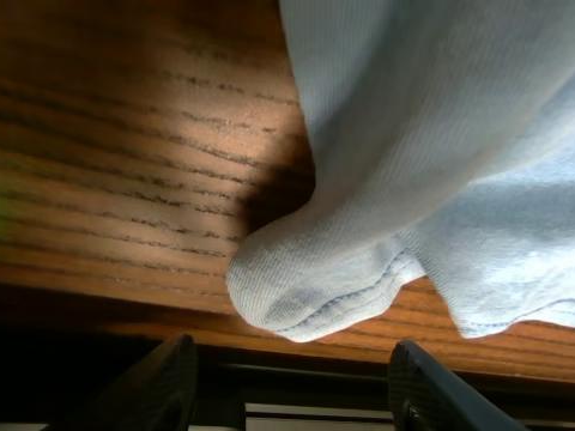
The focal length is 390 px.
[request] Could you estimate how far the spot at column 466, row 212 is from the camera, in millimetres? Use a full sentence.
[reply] Relative to the camera, the spot at column 466, row 212 sits at a depth of 91 mm.
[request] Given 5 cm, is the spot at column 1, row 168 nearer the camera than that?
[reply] no
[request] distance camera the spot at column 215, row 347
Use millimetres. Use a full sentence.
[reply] The distance between the lens and the spot at column 215, row 347 is 141 mm.
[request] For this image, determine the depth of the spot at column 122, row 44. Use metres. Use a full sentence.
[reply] The camera is separated from the spot at column 122, row 44 by 0.07 m.
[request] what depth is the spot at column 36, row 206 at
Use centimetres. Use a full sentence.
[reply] Measured from the camera, the spot at column 36, row 206 is 9 cm away.
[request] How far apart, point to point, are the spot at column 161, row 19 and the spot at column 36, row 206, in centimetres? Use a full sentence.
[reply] The distance of the spot at column 161, row 19 from the spot at column 36, row 206 is about 5 cm.
